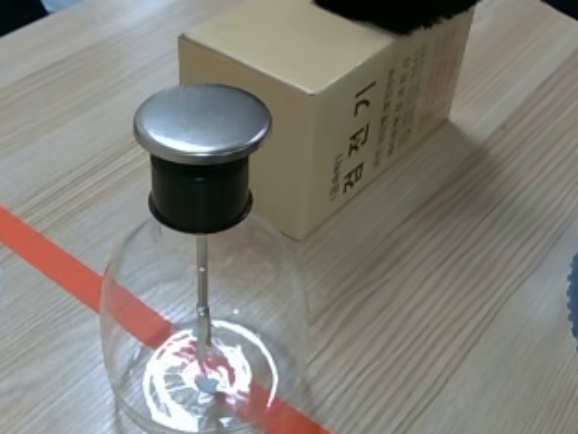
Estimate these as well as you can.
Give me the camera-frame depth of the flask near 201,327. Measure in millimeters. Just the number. 292
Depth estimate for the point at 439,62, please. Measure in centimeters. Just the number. 47
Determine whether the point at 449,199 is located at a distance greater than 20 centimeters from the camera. Yep.
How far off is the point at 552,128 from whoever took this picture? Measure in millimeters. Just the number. 531
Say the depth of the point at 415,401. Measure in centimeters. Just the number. 36
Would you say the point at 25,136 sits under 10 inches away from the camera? Nope.
